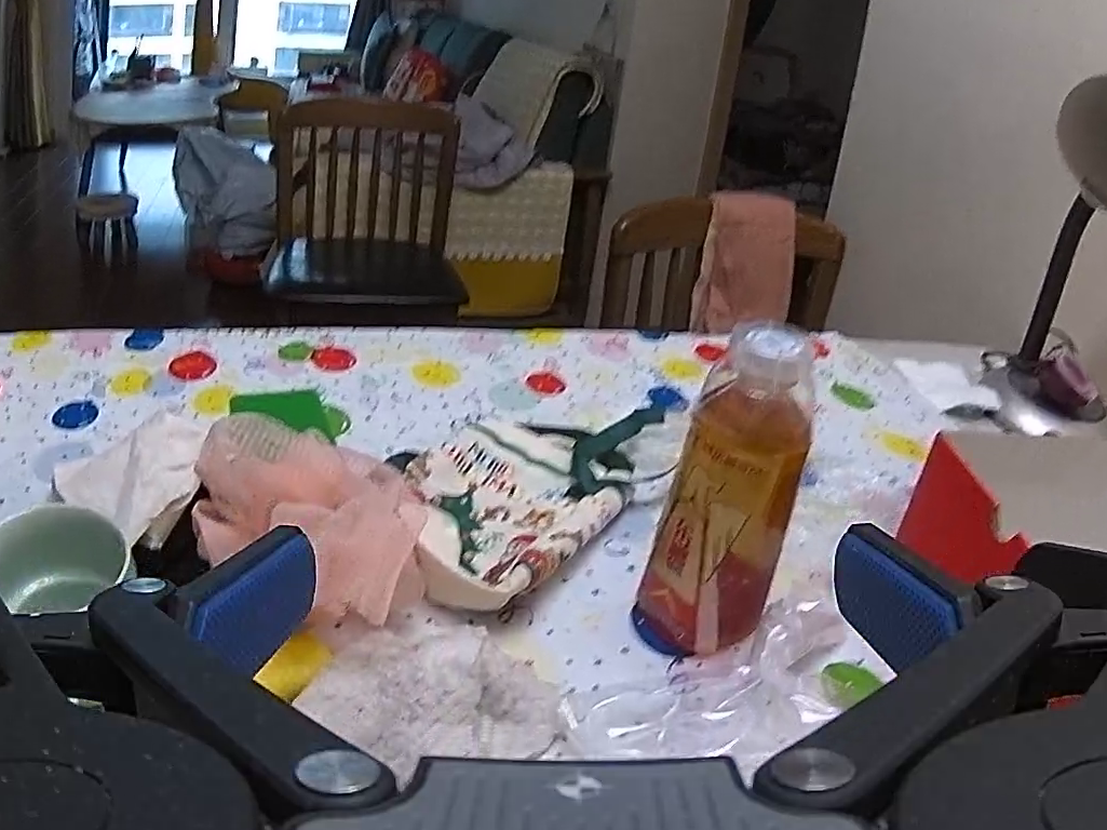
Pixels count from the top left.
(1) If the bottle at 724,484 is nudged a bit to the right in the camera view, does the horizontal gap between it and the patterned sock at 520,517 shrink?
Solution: No
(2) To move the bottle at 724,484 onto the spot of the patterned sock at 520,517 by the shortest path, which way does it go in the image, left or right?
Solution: Left
